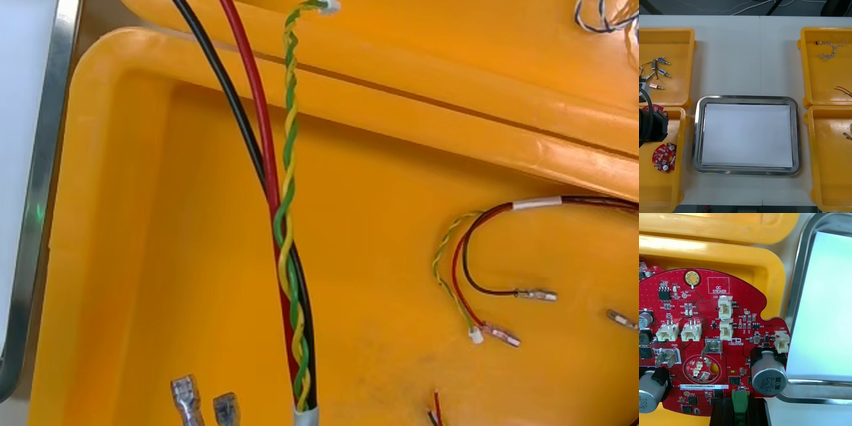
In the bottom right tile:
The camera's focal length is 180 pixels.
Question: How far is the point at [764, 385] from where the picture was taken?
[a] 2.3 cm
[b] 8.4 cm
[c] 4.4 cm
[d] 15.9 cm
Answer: [b]

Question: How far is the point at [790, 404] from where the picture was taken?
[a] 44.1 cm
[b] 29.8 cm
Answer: [b]

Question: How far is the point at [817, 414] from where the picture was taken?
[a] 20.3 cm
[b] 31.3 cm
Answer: [b]

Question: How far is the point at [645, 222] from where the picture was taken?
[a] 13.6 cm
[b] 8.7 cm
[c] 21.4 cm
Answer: [a]

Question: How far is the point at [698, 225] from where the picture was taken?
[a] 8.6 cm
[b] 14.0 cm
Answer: [b]

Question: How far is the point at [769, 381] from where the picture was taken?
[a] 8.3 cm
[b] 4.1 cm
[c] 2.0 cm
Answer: [a]

